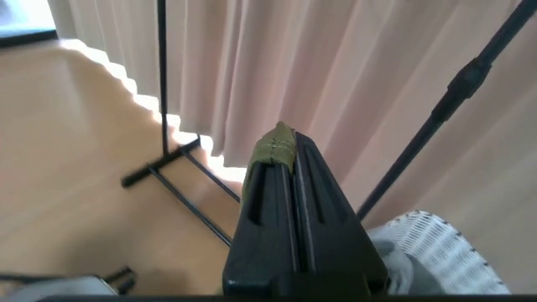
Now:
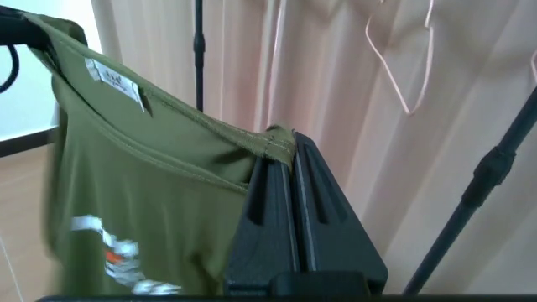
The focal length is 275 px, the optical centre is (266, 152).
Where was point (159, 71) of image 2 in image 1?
out of view
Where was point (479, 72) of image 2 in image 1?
out of view
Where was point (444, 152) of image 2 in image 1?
[417, 75]
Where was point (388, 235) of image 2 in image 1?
[350, 158]
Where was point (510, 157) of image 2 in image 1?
[487, 68]
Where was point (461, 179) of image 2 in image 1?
[427, 103]
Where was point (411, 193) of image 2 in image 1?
[378, 117]
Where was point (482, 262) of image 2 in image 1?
[430, 181]
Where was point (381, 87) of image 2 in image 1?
[365, 0]
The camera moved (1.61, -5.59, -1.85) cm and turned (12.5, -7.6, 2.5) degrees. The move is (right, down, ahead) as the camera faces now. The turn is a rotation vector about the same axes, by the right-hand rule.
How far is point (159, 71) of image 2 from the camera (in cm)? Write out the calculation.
Same point in image 1: out of view, so can't triangulate
Estimated depth ~ 109.4 cm
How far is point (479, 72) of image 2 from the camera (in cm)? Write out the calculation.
Same point in image 1: out of view, so can't triangulate
Estimated depth ~ 48.9 cm
